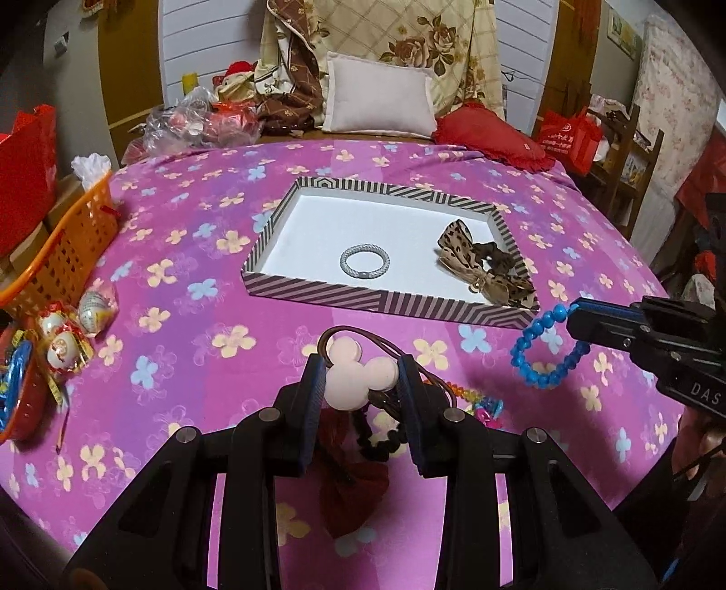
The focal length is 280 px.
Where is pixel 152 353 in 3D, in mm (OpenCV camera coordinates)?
(-222, 60, 235)

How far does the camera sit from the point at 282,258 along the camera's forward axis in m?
0.34

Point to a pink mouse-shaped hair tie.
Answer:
(359, 372)

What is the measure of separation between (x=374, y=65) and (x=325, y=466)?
3.824 ft

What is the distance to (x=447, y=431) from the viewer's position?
0.07 meters

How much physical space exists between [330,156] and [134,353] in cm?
54.0

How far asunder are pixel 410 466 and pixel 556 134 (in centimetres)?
153.2

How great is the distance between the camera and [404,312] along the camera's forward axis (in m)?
0.29

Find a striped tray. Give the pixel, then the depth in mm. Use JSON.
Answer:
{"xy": [381, 303], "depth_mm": 279}

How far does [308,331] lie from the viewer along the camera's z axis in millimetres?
273

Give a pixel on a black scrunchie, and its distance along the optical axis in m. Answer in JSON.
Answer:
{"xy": [381, 447], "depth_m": 0.202}

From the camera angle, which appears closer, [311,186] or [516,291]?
[516,291]

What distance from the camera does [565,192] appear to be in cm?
63.3

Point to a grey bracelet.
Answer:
[365, 262]

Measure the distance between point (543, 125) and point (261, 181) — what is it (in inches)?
57.18

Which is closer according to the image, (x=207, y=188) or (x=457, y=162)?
(x=207, y=188)

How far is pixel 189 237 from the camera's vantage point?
364 millimetres

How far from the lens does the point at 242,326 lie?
0.27 metres

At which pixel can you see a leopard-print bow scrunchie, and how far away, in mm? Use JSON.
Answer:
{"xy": [472, 259], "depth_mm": 319}

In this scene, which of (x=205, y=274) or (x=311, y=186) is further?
(x=311, y=186)

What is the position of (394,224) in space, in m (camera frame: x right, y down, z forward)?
(0.051, -0.106, 0.399)

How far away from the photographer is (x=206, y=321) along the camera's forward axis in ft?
0.89

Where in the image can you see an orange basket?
(68,254)
